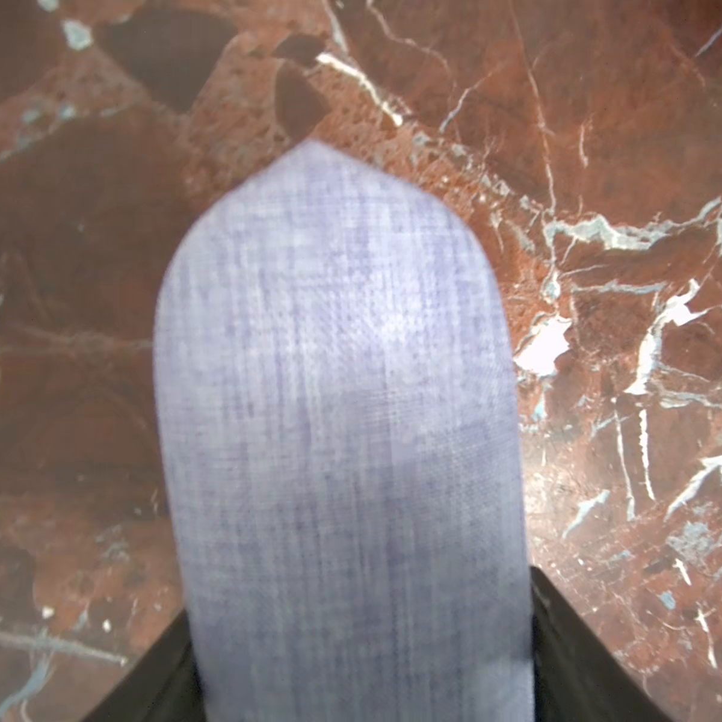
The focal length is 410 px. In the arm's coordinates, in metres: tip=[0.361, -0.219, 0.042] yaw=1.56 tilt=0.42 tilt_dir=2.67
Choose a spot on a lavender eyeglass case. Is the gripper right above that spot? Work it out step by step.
Lavender eyeglass case: at (343, 407)
Spot straight below the gripper: (362, 520)
Offset right in the picture ≈ -0.011 m
Offset up in the picture ≈ 0.047 m
Picture right, in the arm's axes = (cos(yaw), sin(yaw)) = (cos(1.56), sin(1.56)) = (0.011, 1.000)
Picture up, in the arm's axes = (-sin(yaw), cos(yaw)) = (-1.000, 0.011)
Move = offset right × picture right + offset up × picture up = -0.011 × (0.011, 1.000) + 0.047 × (-1.000, 0.011) = (-0.047, -0.010) m
Goal = tip + move = (0.361, -0.219) + (-0.047, -0.010) = (0.314, -0.229) m
Length of the move = √((-0.047)² + (-0.010)²) = 0.048 m
Lined up (within 0.02 m)? 0.048 ≥ 0.02, so no
